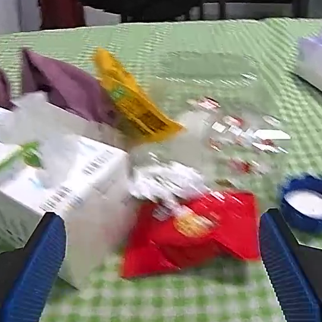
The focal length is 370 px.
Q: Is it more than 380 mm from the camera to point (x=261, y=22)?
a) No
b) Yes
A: b
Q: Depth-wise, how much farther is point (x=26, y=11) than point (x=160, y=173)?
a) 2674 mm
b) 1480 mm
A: b
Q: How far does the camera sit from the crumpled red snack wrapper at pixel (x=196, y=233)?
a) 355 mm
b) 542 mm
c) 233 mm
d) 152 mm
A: c
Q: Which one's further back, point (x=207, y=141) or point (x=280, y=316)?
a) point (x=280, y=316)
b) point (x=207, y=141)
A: b
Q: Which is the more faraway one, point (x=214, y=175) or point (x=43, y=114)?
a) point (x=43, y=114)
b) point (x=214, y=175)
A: b
